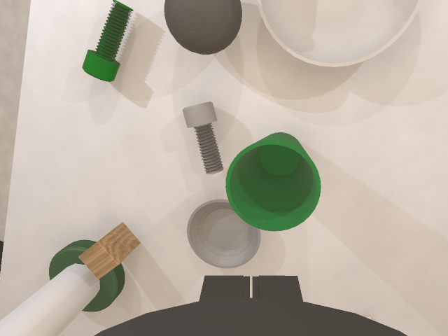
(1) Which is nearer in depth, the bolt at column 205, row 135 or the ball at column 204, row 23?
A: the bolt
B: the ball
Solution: B
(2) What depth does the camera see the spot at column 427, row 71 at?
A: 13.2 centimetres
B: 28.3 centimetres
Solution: B
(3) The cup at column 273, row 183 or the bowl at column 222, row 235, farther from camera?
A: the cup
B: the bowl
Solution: B
